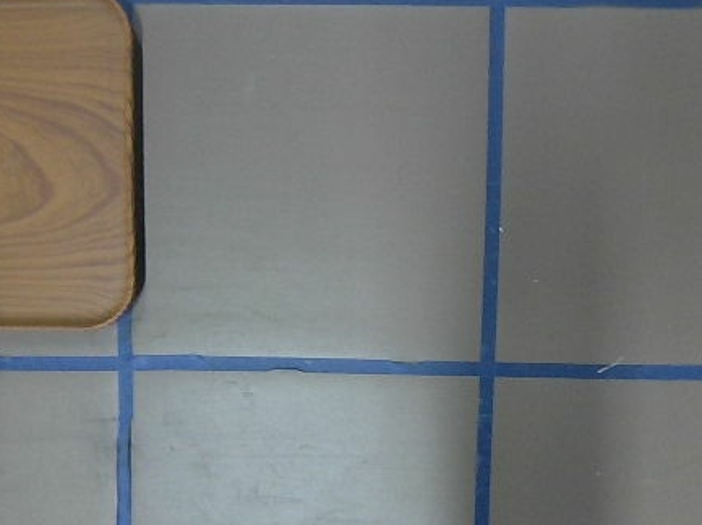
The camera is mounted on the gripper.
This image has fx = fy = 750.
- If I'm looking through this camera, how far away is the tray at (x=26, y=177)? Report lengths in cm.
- Approximately 50.7 centimetres.
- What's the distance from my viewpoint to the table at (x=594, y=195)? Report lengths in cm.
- Approximately 48.1 centimetres.
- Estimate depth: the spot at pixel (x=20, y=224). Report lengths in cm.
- Approximately 50.7 centimetres.
